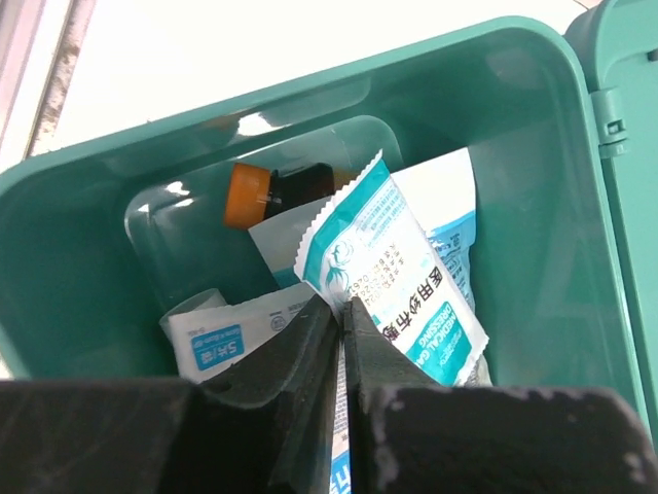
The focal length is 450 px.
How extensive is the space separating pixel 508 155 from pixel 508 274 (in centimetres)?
5.4

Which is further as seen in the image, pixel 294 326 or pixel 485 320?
pixel 485 320

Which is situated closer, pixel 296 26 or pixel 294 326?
pixel 294 326

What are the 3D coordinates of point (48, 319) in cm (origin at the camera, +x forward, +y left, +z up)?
(11.5, 7.0, -1.8)

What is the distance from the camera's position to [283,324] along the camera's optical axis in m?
0.16

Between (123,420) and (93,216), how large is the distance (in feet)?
0.53

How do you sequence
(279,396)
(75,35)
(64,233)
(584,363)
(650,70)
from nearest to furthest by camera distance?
(279,396) < (64,233) < (584,363) < (650,70) < (75,35)

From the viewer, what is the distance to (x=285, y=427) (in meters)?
0.07

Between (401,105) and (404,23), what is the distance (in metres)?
0.06

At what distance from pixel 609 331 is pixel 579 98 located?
0.08 m

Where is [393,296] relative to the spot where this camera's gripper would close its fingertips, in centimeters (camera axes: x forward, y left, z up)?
(0.5, -1.8, 0.1)

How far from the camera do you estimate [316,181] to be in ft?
0.63

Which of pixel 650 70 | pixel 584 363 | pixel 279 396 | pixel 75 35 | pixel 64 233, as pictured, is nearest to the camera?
pixel 279 396

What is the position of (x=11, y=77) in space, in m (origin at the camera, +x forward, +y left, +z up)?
(0.206, 0.141, 0.076)

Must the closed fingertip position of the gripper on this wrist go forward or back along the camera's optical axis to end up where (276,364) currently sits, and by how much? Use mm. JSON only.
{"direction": "back", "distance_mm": 62}

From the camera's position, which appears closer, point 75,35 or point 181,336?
point 181,336

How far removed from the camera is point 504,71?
0.13 m

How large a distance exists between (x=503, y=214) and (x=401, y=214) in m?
0.05

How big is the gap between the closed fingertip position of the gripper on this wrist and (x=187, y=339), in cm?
5.3

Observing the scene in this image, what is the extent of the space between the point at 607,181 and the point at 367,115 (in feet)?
0.42

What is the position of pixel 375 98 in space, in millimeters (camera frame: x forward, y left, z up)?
(202, -21, 67)

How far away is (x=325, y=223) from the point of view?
0.14 m

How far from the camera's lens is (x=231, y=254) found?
22.3 cm

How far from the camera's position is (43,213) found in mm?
118

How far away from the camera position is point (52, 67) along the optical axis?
0.21 meters

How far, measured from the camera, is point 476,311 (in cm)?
22.3

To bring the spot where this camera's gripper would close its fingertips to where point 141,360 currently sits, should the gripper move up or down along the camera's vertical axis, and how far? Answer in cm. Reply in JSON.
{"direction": "down", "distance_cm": 2.6}
